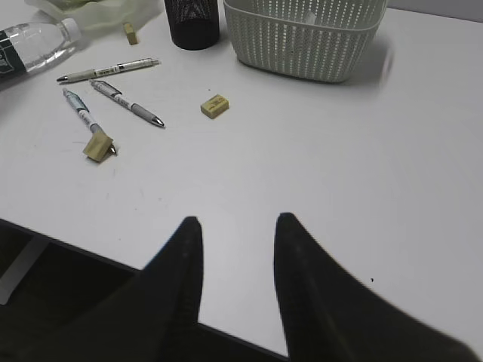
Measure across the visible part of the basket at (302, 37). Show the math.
True size ≈ 18.4 cm
Opposite edges: (231, 41), (371, 41)
Size in the image = 371 - 231 = 140 px
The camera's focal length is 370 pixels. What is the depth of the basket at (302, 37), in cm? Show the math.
Depth = focal length · true size / size in the image = 370 · 18.4 / 140 = 48.6 cm
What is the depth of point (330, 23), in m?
0.571
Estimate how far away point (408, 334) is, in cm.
6.1
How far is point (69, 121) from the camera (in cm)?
47.7
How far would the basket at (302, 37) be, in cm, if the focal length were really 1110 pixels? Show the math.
Depth = focal length · true size / size in the image = 1110 · 18.4 / 140 = 145.9 cm
